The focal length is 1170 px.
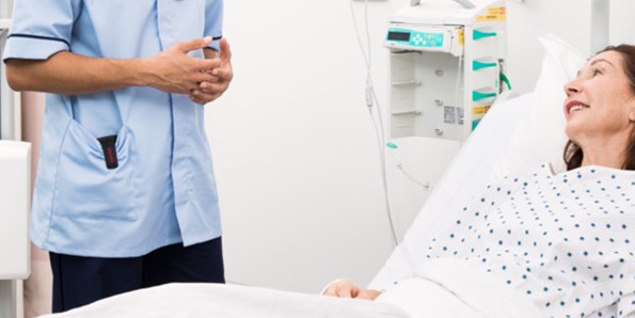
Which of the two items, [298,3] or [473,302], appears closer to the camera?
[473,302]

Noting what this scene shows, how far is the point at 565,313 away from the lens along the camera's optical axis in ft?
6.62

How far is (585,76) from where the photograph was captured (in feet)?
7.68

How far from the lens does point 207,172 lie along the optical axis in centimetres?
255

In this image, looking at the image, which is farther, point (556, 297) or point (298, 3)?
point (298, 3)

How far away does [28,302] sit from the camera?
4.00 m

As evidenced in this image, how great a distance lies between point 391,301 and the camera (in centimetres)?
207

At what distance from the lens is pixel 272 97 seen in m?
3.86

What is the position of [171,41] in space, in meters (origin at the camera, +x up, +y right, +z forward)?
(0.24, -0.30, 2.46)

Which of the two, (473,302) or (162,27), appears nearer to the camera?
(473,302)

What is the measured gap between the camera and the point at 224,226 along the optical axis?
13.3ft

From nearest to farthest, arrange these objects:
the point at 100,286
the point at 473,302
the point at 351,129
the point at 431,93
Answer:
the point at 473,302
the point at 100,286
the point at 431,93
the point at 351,129

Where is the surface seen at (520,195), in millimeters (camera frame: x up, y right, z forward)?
(-73, 397, 2285)

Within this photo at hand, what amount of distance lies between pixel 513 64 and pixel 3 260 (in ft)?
4.71

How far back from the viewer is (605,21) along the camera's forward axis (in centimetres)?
277

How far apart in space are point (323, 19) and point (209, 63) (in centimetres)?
138

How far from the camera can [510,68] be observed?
3.24 metres

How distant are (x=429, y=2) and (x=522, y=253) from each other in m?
1.37

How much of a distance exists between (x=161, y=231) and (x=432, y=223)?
0.58 metres

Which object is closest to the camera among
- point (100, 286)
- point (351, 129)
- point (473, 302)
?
point (473, 302)

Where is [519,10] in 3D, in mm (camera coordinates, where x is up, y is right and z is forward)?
(410, 555, 3193)

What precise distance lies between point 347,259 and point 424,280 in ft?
5.26

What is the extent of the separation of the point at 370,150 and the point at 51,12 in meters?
1.48
